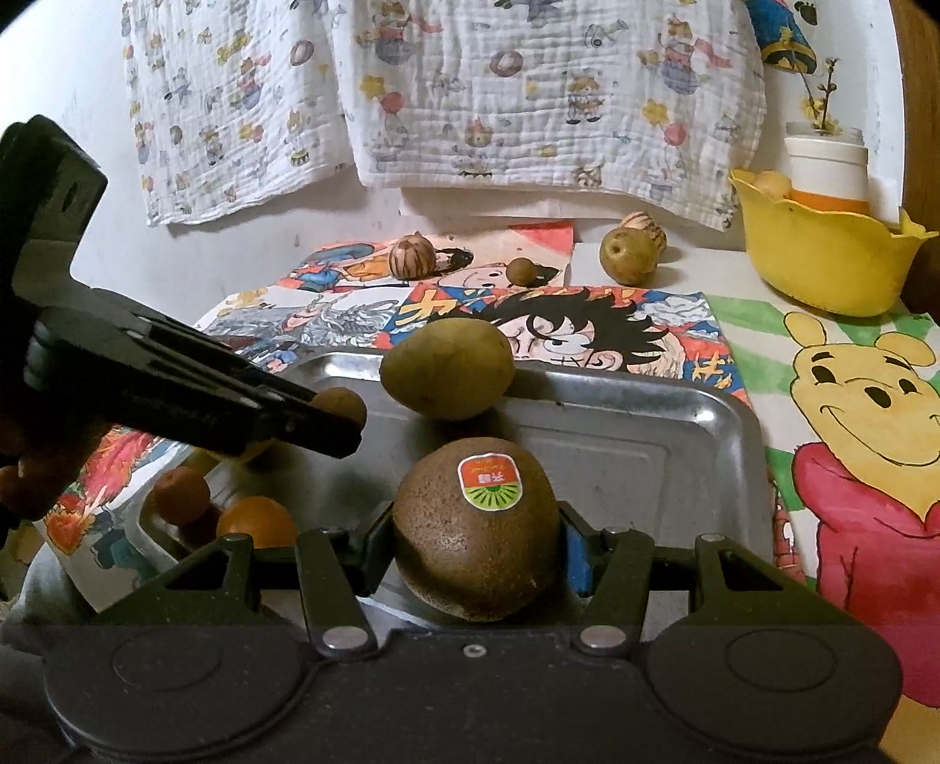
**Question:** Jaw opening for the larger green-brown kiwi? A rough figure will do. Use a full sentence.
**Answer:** The span of the larger green-brown kiwi from edge to edge is 7 centimetres.

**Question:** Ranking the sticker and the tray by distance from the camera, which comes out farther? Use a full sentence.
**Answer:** Looking at the sticker and the tray, the one further back is the tray.

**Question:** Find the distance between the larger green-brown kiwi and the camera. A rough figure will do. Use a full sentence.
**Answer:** Relative to the camera, the larger green-brown kiwi sits at a depth of 21 centimetres.

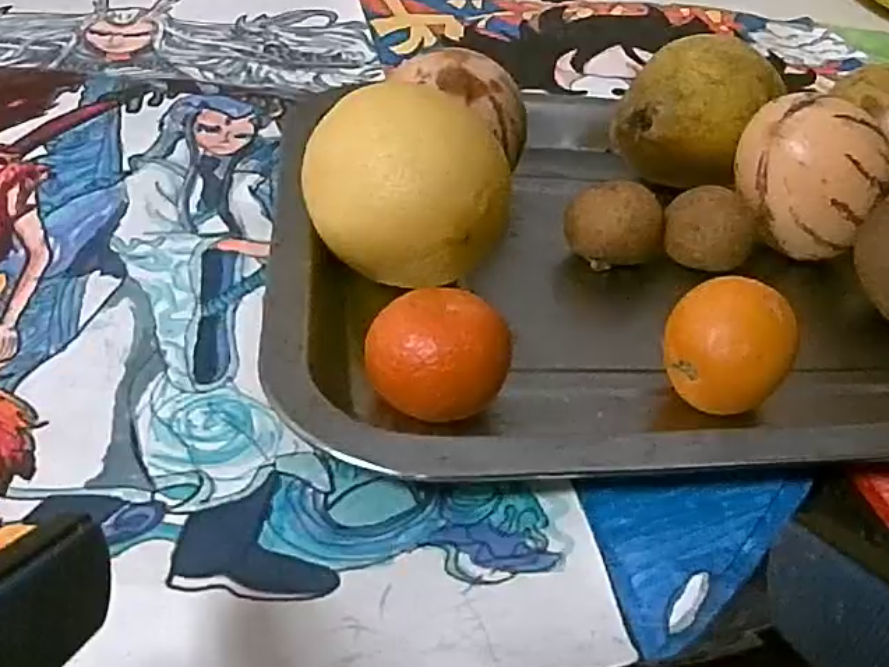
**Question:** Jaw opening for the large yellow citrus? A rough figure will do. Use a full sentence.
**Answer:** The span of the large yellow citrus from edge to edge is 6 centimetres.

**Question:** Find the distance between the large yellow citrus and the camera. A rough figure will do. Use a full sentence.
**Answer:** Relative to the camera, the large yellow citrus sits at a depth of 26 centimetres.

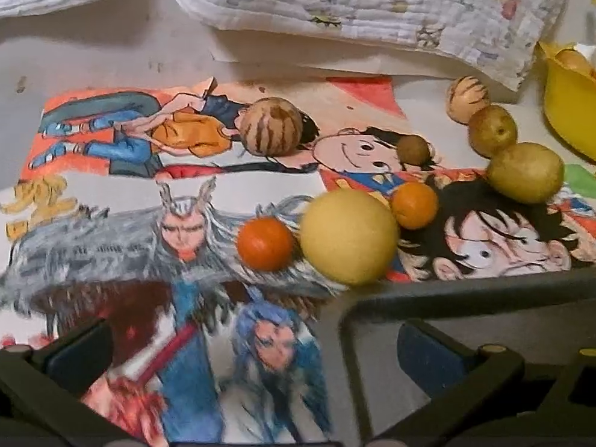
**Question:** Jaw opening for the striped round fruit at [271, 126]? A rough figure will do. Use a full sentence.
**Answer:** The span of the striped round fruit at [271, 126] from edge to edge is 6 centimetres.

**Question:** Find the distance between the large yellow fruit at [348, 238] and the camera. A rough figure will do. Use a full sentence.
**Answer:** Relative to the camera, the large yellow fruit at [348, 238] sits at a depth of 24 centimetres.

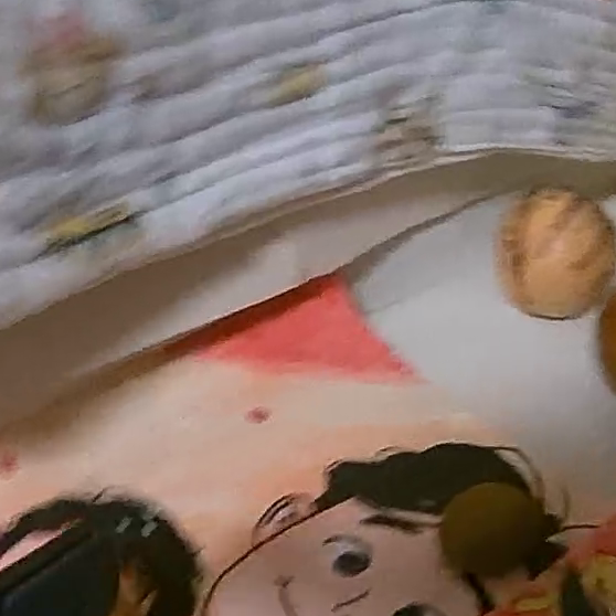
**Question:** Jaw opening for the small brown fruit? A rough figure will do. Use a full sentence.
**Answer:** The span of the small brown fruit from edge to edge is 3 centimetres.

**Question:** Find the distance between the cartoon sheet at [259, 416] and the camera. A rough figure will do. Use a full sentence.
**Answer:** Relative to the camera, the cartoon sheet sits at a depth of 30 centimetres.

